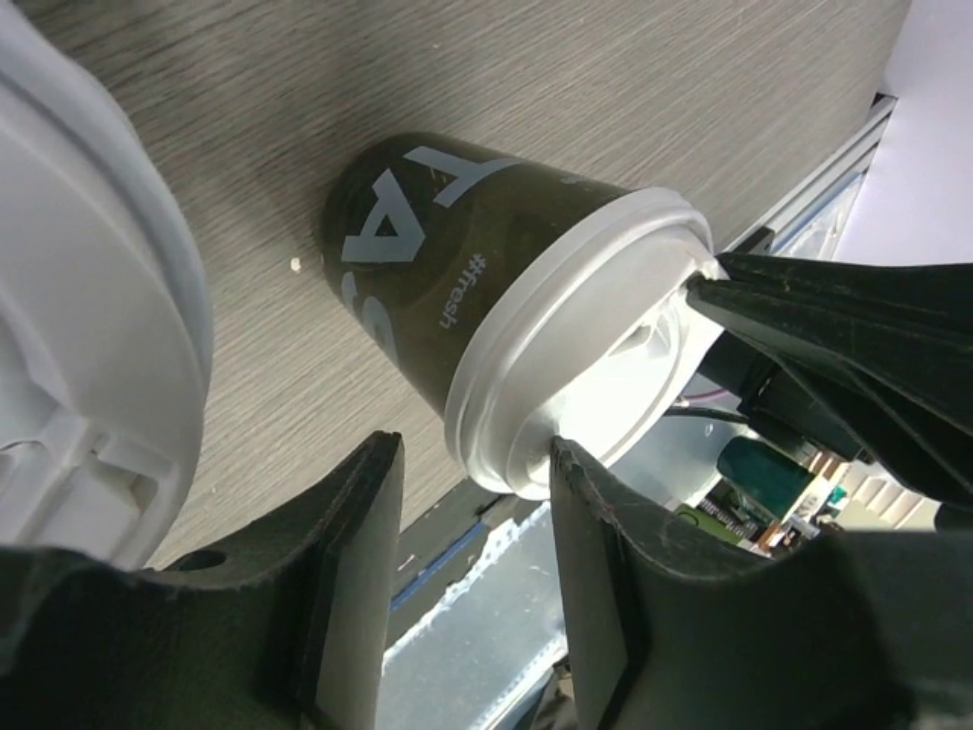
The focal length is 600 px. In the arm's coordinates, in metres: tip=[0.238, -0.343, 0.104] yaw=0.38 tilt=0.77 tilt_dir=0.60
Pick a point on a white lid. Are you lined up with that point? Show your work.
White lid: at (593, 341)
Going straight down, the gripper lands at: (474, 441)
Error right in the picture ≈ 0.017 m
Error up in the picture ≈ 0.033 m
Picture right, in the arm's axes = (cos(yaw), sin(yaw)) = (cos(0.38), sin(0.38)) = (0.929, 0.371)
Picture up, in the arm's axes = (-sin(yaw), cos(yaw)) = (-0.371, 0.929)
Move = error right × picture right + error up × picture up = 0.017 × (0.929, 0.371) + 0.033 × (-0.371, 0.929) = (0.004, 0.037) m
Target = tip + move = (0.238, -0.343) + (0.004, 0.037) = (0.242, -0.306) m
Distance to move = √(0.004² + 0.037²) = 0.037 m
Lined up (within 0.02 m)? 0.037 ≥ 0.02, so no
